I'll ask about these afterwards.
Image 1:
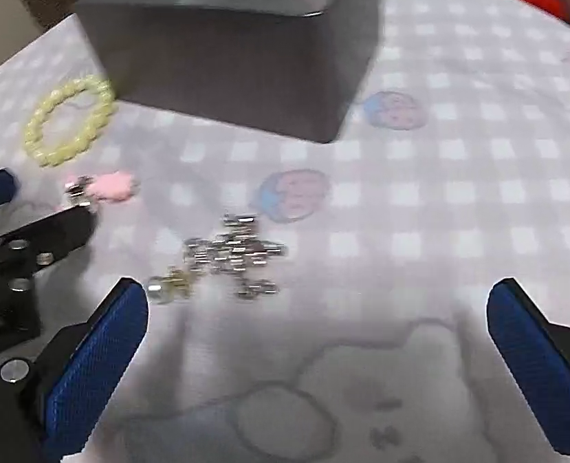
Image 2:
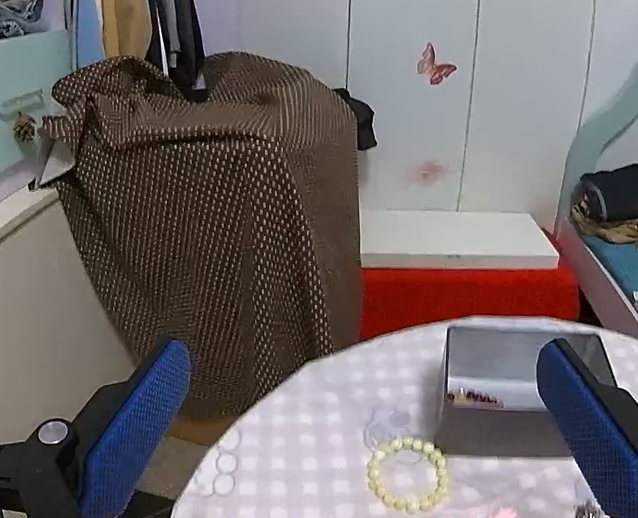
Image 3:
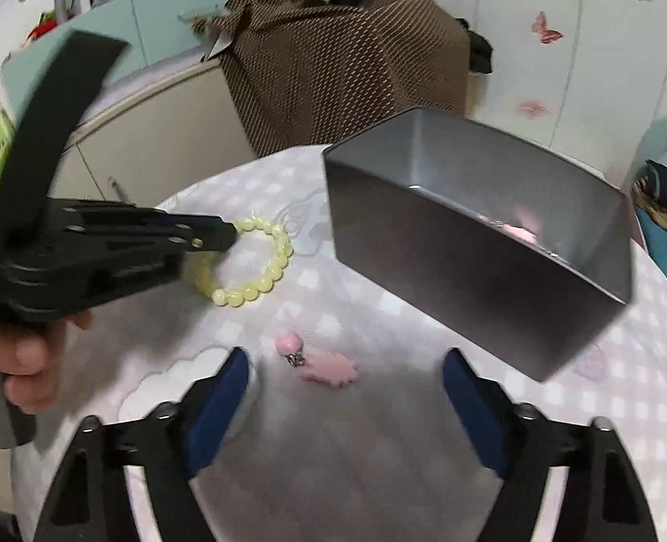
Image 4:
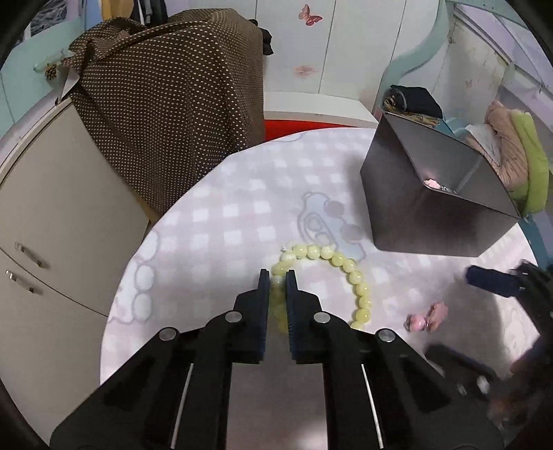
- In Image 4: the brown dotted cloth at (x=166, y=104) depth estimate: 40.2 cm
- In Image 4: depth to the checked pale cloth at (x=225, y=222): 15.4 cm
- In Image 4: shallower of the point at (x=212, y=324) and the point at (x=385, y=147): the point at (x=212, y=324)
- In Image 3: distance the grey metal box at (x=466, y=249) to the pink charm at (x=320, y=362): 8.2 cm
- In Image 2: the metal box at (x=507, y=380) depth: 38.5 cm
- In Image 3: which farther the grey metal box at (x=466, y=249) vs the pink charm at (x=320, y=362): the pink charm
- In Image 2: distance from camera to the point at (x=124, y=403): 8.4 cm
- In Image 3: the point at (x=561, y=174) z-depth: 12.4 cm
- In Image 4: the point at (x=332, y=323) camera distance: 7.4 cm
